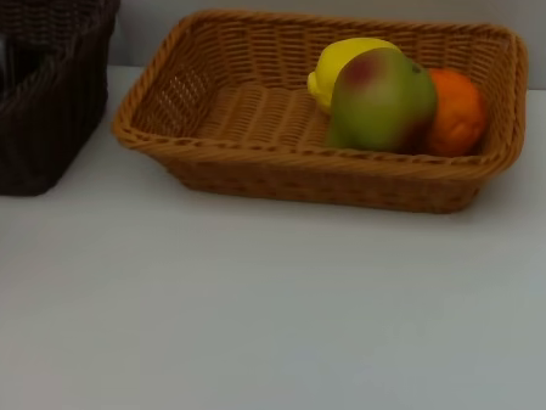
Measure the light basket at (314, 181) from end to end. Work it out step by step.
Real size ~ 30.3 cm
Edge pixels: (123, 99), (525, 122)
Size in pixels = sqrt((525 - 123)**2 + (122 - 99)**2) = 403 px
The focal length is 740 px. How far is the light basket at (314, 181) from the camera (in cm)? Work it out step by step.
Depth = focal length * real size / size in pixels = 740 * 30.3 / 403 = 55.6 cm
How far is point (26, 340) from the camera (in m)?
0.49
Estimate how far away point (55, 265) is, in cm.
54.1
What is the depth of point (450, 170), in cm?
50.9
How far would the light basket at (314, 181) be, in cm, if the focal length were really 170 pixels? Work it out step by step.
Depth = focal length * real size / size in pixels = 170 * 30.3 / 403 = 12.8 cm
